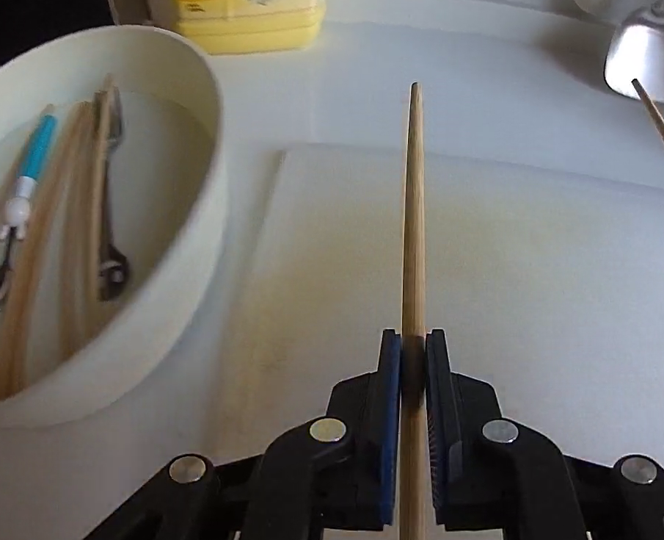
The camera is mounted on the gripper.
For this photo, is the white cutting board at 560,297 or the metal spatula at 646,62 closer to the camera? The white cutting board is closest.
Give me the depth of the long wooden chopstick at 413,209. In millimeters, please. The long wooden chopstick at 413,209 sits about 159 mm away.
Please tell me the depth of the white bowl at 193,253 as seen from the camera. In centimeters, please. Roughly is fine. The white bowl at 193,253 sits about 20 cm away.
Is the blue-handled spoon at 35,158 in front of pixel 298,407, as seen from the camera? nope
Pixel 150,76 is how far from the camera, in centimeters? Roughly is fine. Around 31 cm.
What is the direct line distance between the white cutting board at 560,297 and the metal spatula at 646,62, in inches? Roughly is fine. It comes to 11 in.
